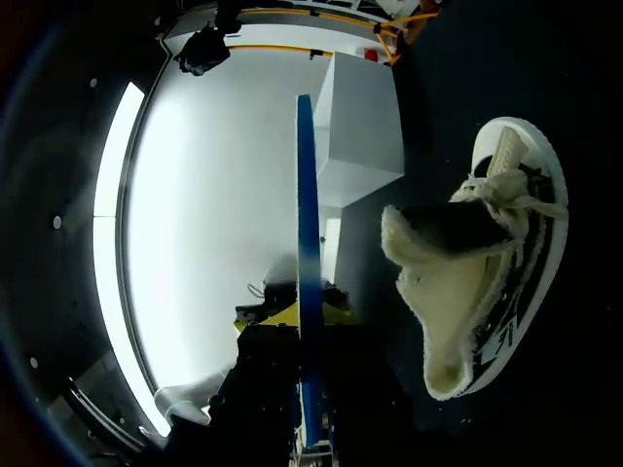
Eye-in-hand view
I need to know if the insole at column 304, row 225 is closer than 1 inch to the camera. No
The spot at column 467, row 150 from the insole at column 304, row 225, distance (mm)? Approximately 231 millimeters.
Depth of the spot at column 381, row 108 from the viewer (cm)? 33.0 centimeters.
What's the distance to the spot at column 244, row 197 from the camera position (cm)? Looks like 145.9 centimeters.
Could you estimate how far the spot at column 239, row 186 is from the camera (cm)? Estimated at 145.2 centimeters.
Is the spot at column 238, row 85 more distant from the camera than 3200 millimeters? No
